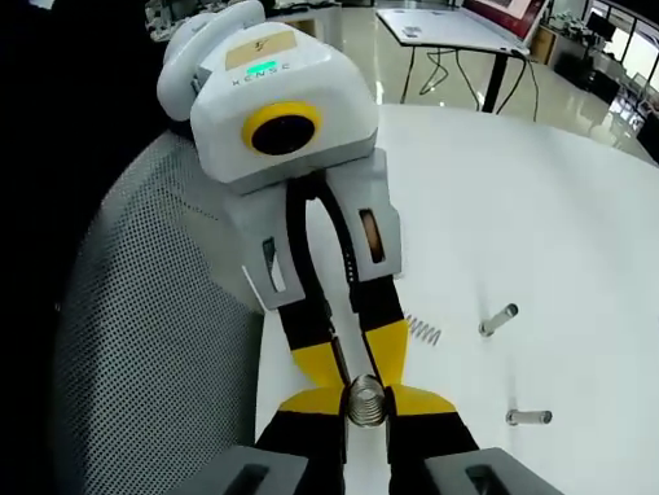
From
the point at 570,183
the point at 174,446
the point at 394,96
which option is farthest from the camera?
the point at 394,96

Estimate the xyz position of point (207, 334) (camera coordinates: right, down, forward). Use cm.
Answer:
(-11.5, 7.8, 22.9)

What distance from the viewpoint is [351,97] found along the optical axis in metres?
0.080

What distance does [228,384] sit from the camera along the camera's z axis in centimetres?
23.3

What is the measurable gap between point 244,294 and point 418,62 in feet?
6.677

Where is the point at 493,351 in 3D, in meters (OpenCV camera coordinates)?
(0.156, 0.098, 0.214)

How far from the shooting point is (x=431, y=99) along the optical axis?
155.6 centimetres

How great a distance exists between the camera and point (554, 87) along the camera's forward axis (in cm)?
211.5

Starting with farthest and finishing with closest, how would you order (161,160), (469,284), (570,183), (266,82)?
(570,183) > (469,284) > (161,160) > (266,82)

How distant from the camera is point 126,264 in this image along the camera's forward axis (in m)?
0.168

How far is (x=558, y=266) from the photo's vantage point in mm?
251

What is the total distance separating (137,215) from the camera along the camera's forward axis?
0.181m

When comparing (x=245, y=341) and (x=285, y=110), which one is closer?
(x=285, y=110)

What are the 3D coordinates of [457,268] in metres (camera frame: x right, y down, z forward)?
(0.136, 0.021, 0.269)

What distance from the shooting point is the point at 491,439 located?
16.8 cm

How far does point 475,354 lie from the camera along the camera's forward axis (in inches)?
8.53

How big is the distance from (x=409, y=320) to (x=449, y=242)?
105mm

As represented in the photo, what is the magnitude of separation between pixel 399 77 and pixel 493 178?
219.9 centimetres

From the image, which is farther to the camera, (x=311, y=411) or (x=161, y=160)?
(x=161, y=160)

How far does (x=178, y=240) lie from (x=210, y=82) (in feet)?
0.593

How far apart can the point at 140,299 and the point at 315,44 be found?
205mm

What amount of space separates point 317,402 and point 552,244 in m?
0.348

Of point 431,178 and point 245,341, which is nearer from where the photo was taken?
point 245,341
